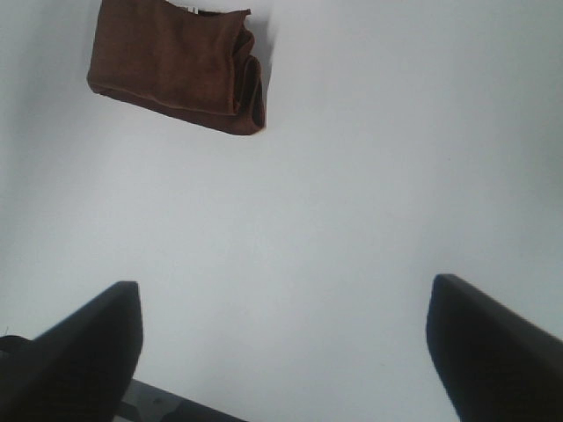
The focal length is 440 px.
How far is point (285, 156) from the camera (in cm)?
41.8
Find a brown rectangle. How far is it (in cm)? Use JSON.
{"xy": [177, 66], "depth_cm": 40.3}
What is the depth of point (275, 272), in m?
0.416
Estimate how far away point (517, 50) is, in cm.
37.3
